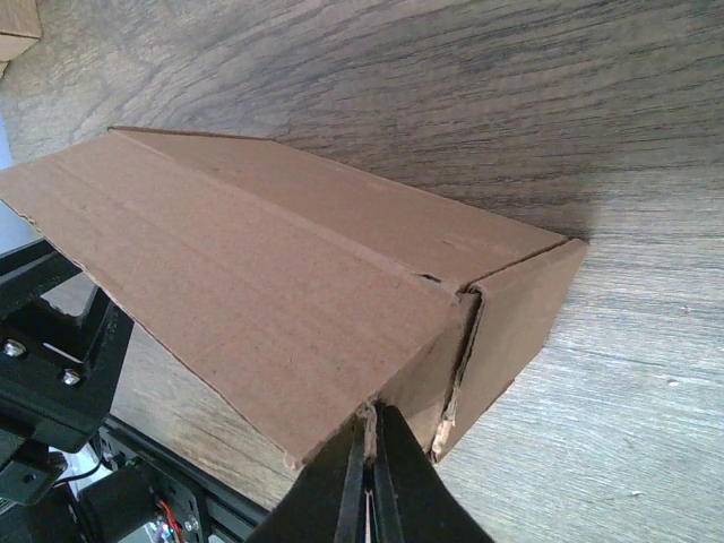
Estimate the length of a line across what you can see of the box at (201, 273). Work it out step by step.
Physical size: about 16.8 cm
Edges: (24, 216), (515, 375)
Apparent size = sqrt((515 - 24)^2 + (375 - 216)^2) = 516 px
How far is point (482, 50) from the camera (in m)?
0.173
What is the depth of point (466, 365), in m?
0.110
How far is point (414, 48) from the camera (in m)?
0.190
